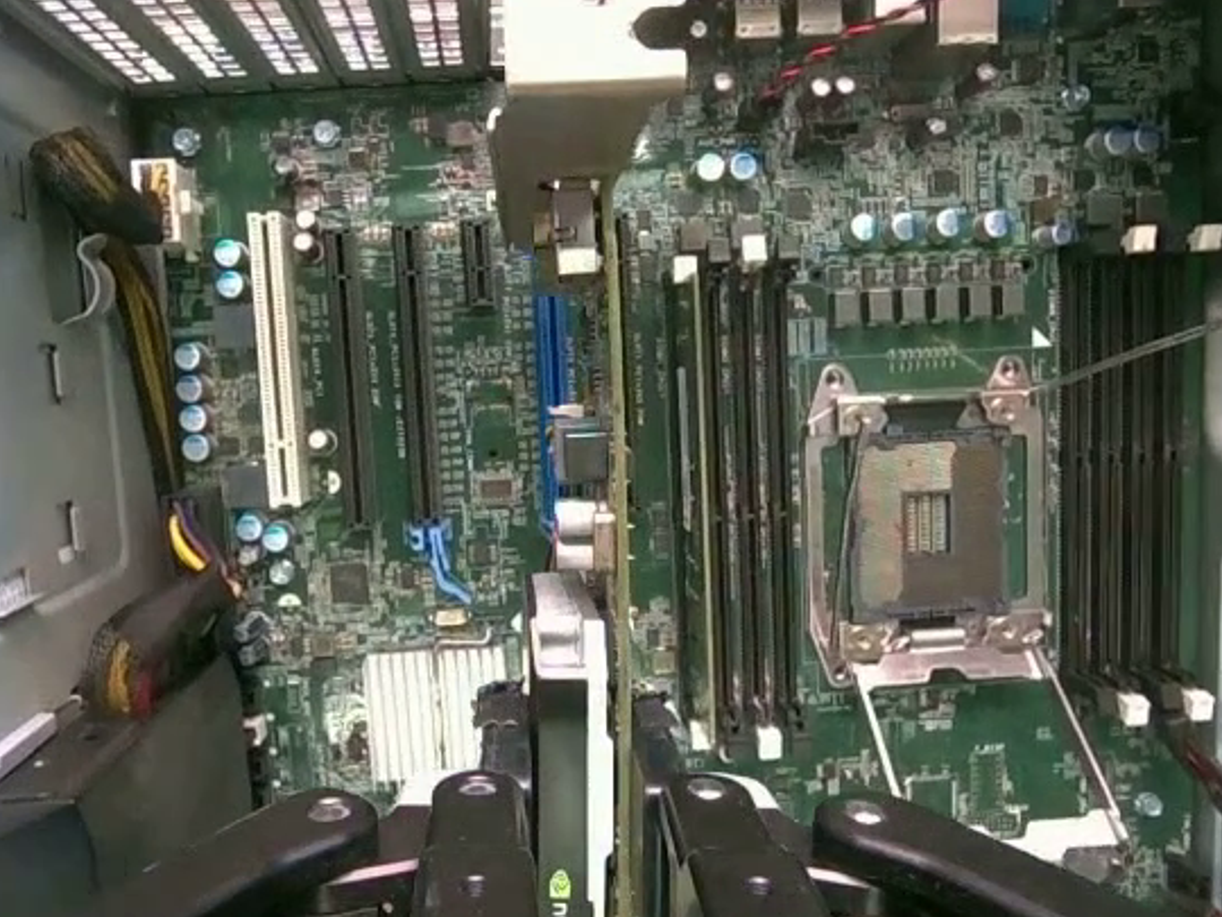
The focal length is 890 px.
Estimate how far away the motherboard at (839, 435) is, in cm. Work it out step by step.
Physical span ≈ 31.6 cm
Edges: (186, 435), (1198, 435)
Span in pixels = 1198 - 186 = 1012 px
Distance = focal length · physical span / span in pixels = 890 · 31.6 / 1012 = 27.8 cm
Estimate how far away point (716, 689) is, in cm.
27.8
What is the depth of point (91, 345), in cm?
23.4
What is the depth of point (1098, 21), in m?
0.26
